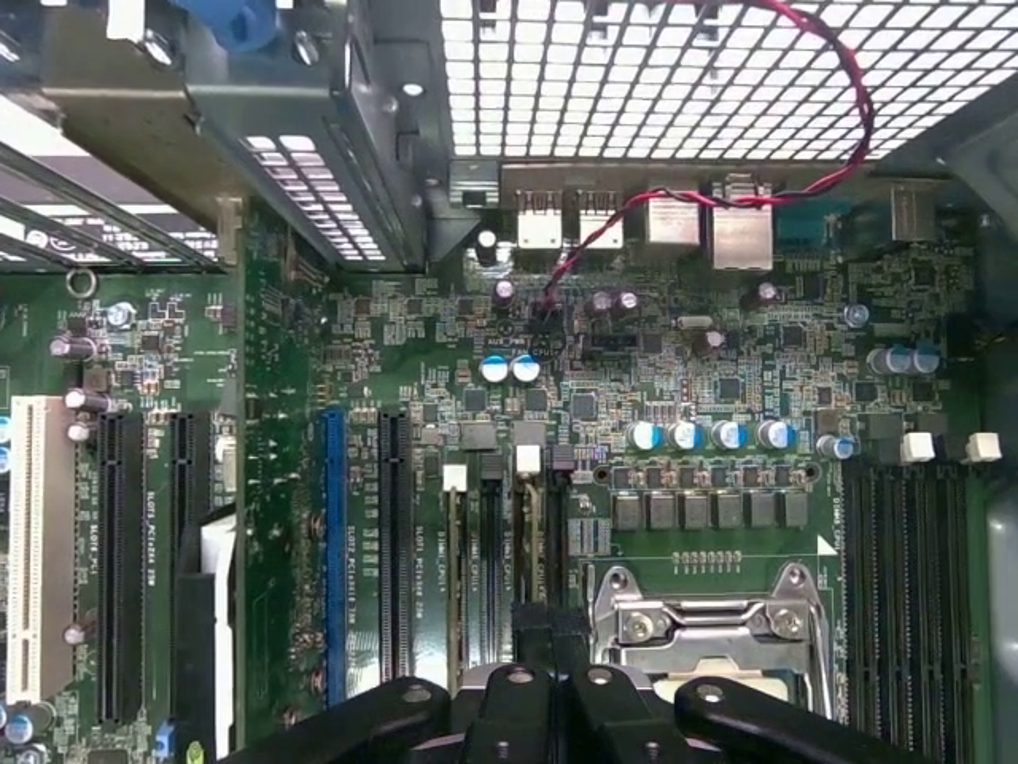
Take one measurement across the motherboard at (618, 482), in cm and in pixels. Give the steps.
Physical size ~ 28.3 cm
Opposite edges: (67, 485), (980, 481)
Size in pixels = sqrt((980 - 67)**2 + (485 - 481)**2) = 913 px
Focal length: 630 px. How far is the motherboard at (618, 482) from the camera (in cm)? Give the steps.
Depth = focal length * physical size / size in pixels = 630 * 28.3 / 913 = 19.5 cm
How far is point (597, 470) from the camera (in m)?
0.195
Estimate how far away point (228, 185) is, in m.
0.119
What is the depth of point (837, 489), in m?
0.197
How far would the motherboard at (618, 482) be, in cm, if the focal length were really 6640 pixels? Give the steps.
Depth = focal length * physical size / size in pixels = 6640 * 28.3 / 913 = 205.8 cm
